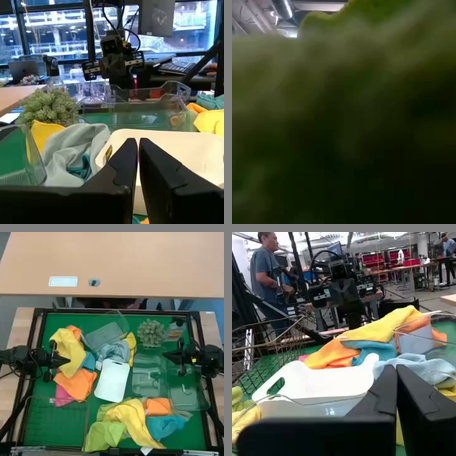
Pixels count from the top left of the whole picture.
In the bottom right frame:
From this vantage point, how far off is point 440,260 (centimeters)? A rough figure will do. It's roughly 430 centimeters from the lens.
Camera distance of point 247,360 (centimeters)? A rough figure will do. Depth: 72 centimeters.
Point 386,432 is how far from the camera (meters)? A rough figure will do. I'd say 0.03 meters.
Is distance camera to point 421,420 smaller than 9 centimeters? Yes
